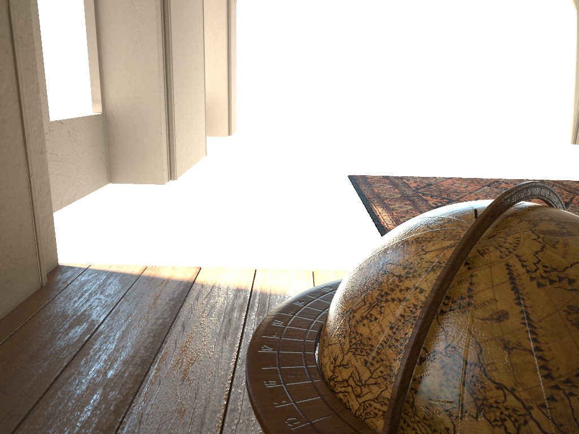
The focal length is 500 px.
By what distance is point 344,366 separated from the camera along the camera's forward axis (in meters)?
1.11

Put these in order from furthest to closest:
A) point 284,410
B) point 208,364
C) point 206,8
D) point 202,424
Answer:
point 206,8 → point 208,364 → point 202,424 → point 284,410

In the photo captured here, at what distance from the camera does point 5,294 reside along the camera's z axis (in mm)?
3605

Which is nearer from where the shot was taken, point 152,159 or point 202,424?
point 202,424

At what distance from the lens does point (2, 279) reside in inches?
140

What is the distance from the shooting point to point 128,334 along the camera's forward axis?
3.38 meters

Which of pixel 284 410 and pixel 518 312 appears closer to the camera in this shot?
pixel 518 312

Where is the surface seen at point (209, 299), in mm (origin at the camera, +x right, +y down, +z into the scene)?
(-631, 574, 3952)

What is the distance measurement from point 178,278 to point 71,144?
3.58 m

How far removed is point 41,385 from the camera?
110 inches

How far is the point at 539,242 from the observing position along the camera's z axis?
3.34 feet

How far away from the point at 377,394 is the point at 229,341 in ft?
7.91

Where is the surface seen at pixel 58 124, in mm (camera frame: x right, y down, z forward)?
(-2977, -1328, 6462)

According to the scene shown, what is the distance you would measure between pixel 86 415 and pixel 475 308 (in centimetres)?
227

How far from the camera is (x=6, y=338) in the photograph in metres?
3.29

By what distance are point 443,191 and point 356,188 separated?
1.41 m

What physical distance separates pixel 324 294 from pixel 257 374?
518 mm

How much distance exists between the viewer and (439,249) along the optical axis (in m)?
1.08

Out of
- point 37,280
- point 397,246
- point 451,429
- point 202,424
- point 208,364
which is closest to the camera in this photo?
point 451,429

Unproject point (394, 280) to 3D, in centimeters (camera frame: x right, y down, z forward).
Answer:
(23, 12, 109)

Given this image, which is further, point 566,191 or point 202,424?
point 566,191

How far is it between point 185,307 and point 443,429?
309 centimetres

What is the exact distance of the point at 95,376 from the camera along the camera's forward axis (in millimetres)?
2891
